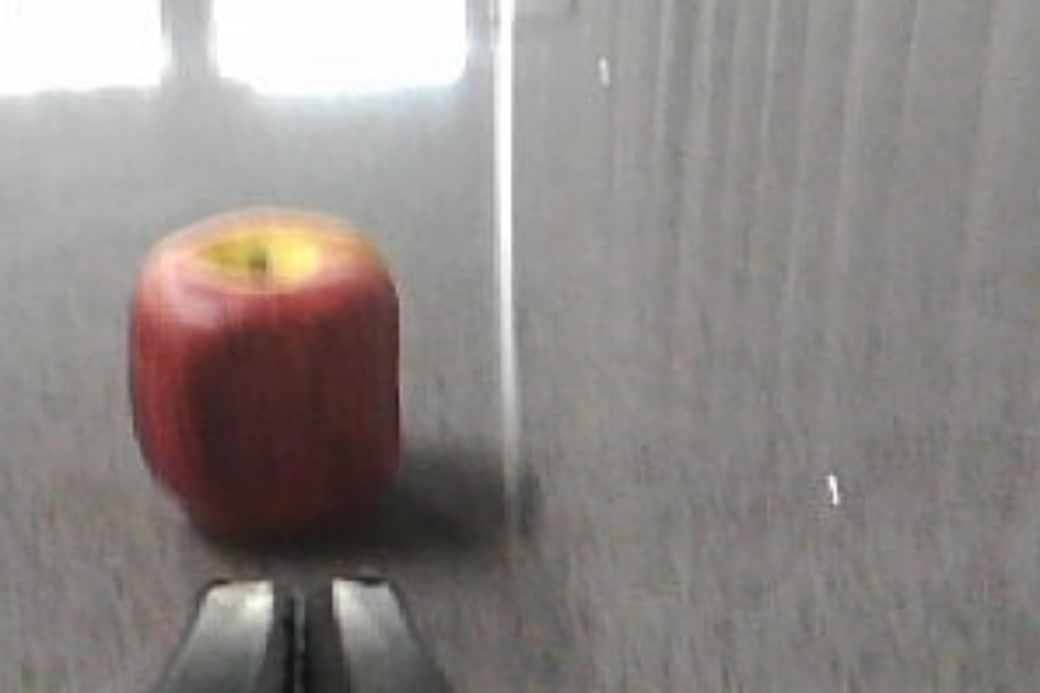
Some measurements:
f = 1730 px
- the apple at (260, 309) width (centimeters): 6.4
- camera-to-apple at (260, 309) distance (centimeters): 40.0
